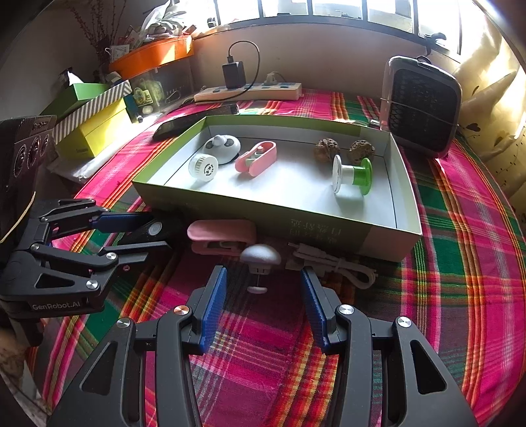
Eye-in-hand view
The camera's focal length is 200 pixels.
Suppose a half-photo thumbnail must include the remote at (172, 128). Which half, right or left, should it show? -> left
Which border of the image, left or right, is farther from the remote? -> right
